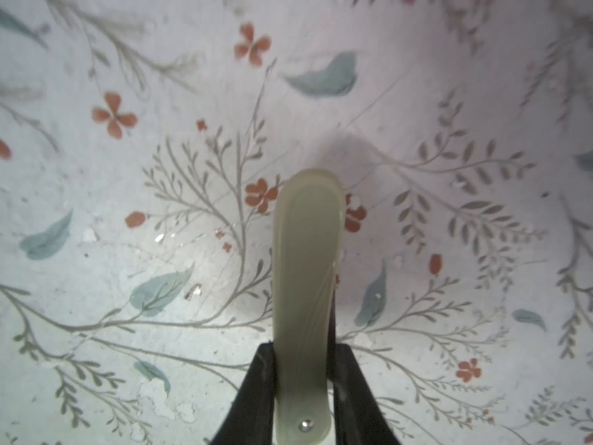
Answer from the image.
For this image, is the spot at (477, 35) less than 6.8 centimeters away from the camera? Return a boolean.
Answer:
false
What distance is the spot at (527, 75) from the camera at? Reply in plain English.
Answer:
Looks like 9.8 centimeters.
Please report the distance between the lens and the spot at (244, 83). Reply in plain English.
Answer:
Roughly 9.3 centimeters.
Please determine how far apart the spot at (309, 138) and the spot at (527, 75) are. Reply in plain English.
Answer:
The distance is about 9.2 centimeters.
What's the depth to the spot at (309, 138)? Reply in plain English.
Answer:
It's 9.9 centimeters away.
Give me the range from the camera to the spot at (524, 63). Reply in plain English.
Answer:
Maybe 9.6 centimeters.
please estimate depth for the spot at (32, 79)
Reply in plain English.
Answer:
It's 8.9 centimeters away.
Under 15 centimeters from the camera, the spot at (478, 31)? Return a boolean.
Answer:
true
